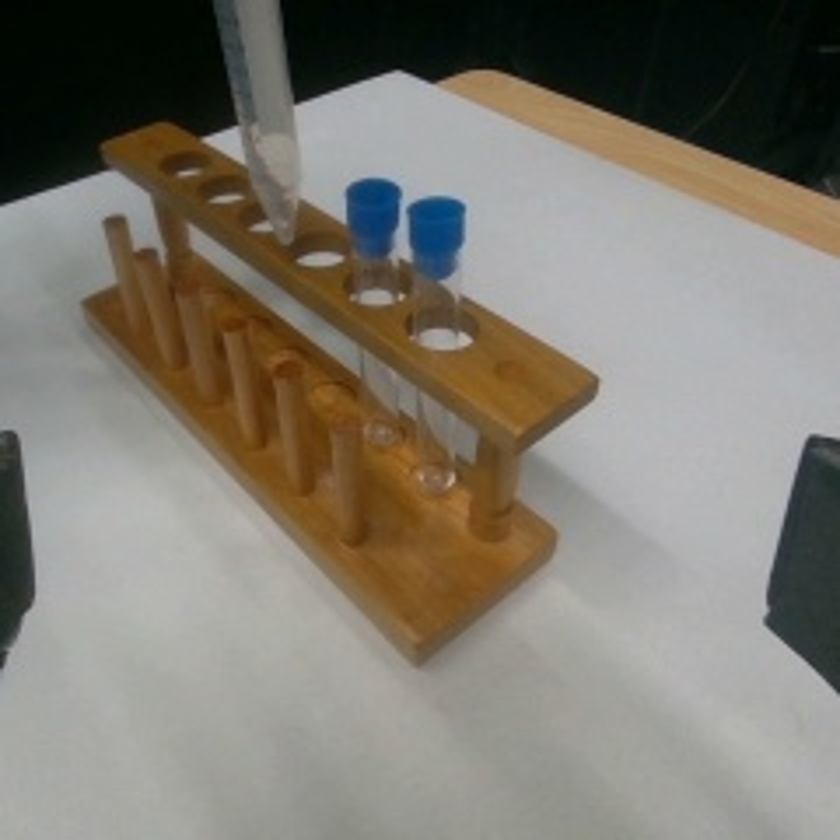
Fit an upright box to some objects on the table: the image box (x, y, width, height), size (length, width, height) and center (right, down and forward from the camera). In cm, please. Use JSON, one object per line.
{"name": "wooden test tube rack", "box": [84, 122, 514, 543], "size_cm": [23.3, 9.3, 8.6], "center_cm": [-4.7, -3.0, 29.4]}

